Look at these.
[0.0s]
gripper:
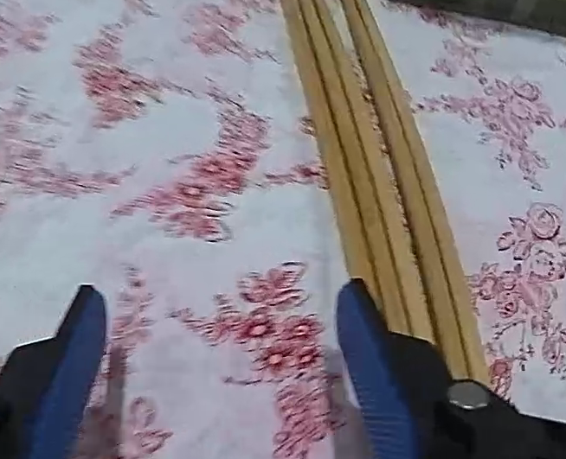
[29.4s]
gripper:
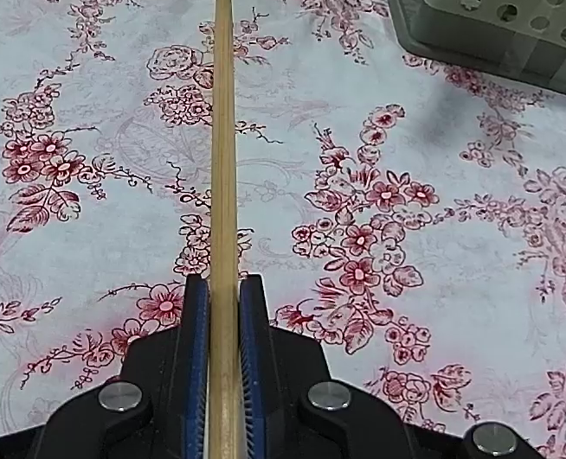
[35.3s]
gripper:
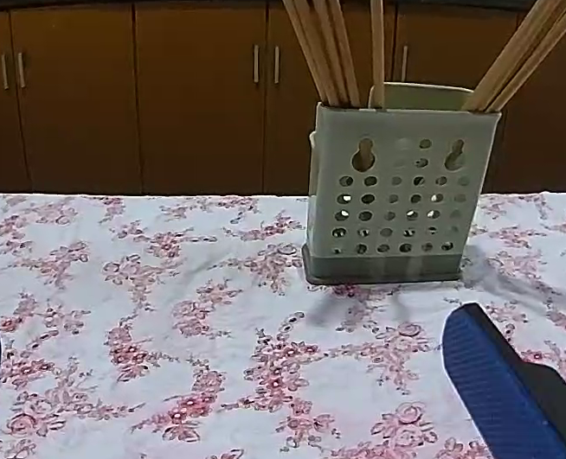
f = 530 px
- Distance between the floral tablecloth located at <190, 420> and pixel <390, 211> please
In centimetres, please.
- about 20.5 centimetres
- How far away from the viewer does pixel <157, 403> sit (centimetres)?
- about 29.9 centimetres
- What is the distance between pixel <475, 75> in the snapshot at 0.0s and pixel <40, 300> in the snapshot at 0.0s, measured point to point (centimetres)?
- about 21.1 centimetres
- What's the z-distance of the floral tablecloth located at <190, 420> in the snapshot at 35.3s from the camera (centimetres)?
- about 29.1 centimetres
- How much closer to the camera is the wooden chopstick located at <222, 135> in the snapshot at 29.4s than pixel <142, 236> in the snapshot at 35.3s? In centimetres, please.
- 30.7 centimetres
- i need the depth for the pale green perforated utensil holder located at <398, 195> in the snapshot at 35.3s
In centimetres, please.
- about 38.3 centimetres
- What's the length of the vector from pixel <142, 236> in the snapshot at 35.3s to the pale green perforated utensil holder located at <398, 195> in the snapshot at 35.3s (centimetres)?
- about 22.4 centimetres
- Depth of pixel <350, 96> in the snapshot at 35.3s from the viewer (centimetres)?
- about 33.9 centimetres
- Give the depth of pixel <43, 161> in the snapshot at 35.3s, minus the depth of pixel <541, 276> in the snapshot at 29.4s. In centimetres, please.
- 139.6 centimetres
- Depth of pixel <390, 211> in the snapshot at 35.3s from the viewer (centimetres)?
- about 39.0 centimetres
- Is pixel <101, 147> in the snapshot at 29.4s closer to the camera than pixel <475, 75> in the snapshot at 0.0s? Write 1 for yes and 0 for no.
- 1
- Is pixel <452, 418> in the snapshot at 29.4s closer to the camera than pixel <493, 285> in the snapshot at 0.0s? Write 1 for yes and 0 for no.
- 1
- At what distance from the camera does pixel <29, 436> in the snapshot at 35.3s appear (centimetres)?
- about 26.2 centimetres
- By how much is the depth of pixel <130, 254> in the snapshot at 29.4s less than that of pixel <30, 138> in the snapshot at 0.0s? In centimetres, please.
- 4.2 centimetres
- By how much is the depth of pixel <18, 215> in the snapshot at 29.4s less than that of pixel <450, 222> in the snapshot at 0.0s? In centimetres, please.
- 5.6 centimetres
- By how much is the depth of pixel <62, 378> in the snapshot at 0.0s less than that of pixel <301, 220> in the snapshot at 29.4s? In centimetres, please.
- 6.7 centimetres
